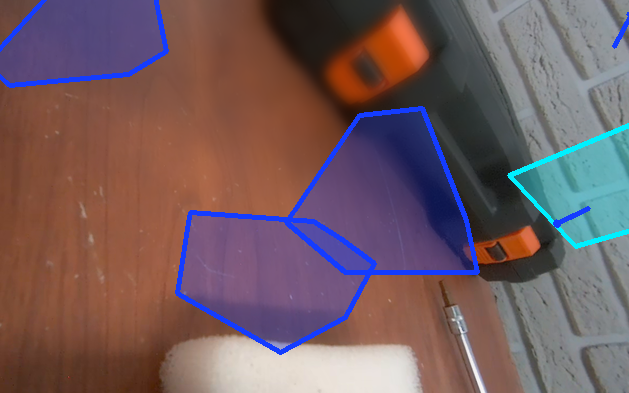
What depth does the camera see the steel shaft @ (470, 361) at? 30.0 cm
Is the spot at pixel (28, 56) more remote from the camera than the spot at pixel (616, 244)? no
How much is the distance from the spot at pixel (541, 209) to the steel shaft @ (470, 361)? 14.0 cm
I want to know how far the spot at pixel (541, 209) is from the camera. 35.9 cm
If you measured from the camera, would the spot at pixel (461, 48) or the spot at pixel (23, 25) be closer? the spot at pixel (23, 25)
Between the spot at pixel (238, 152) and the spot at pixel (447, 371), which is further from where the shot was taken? the spot at pixel (447, 371)
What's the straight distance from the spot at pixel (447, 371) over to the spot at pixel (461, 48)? 20.9 cm
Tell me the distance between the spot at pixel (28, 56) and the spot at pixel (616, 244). 56.3 cm
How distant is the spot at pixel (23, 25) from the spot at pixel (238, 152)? 9.3 cm
